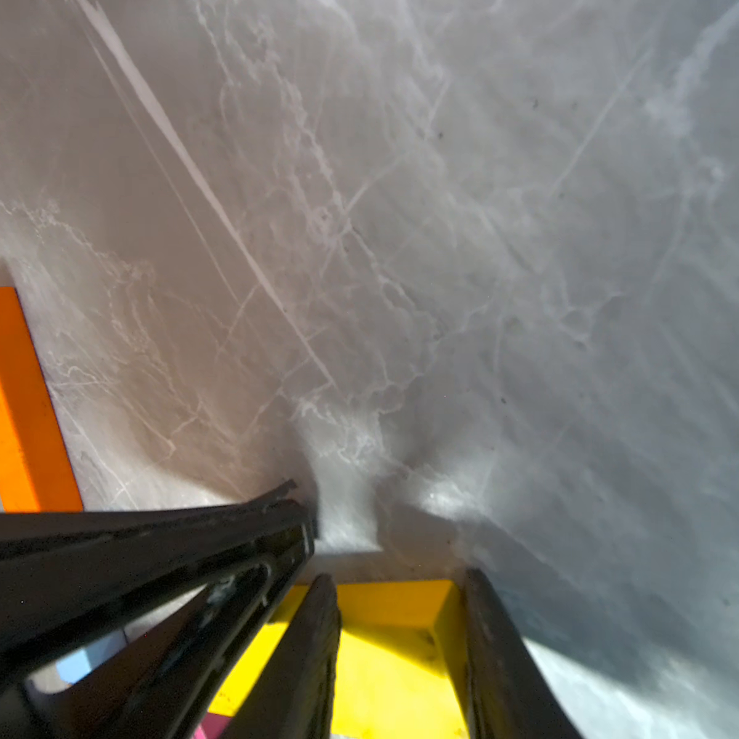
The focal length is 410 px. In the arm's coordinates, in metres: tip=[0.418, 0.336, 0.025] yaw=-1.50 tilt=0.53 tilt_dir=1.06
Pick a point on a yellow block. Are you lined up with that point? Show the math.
Yellow block: pixel (399, 639)
Going straight down, the gripper lands at: (404, 596)
Error right in the image ~ 0.002 m
Error up in the image ~ -0.004 m
Image right, in the arm's axes = (cos(yaw), sin(yaw)) = (cos(-1.50), sin(-1.50)) = (0.071, -0.997)
Image up, in the arm's axes = (-sin(yaw), cos(yaw)) = (0.997, 0.071)
Move = error right * image right + error up * image up = 0.002 * (0.071, -0.997) + (-0.004) * (0.997, 0.071) = (-0.004, -0.002) m
Target = tip + move = (0.418, 0.336) + (-0.004, -0.002) = (0.414, 0.334) m
Length of the move = sqrt((-0.004)**2 + (-0.002)**2) = 0.004 m
Lined up (within 0.02 m)? 0.004 < 0.02, so yes
